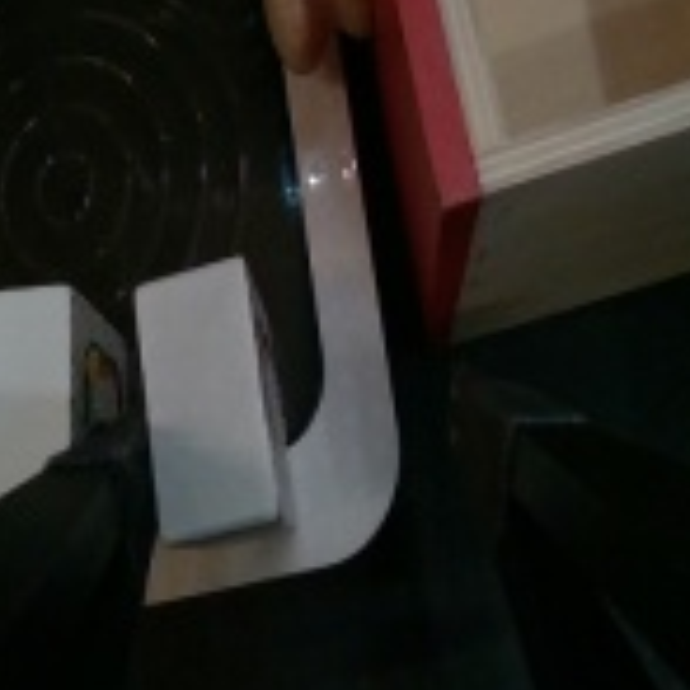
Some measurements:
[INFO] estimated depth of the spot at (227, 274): 13.7 cm
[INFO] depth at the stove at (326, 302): 17.4 cm
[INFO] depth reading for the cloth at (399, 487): no cloth in this image
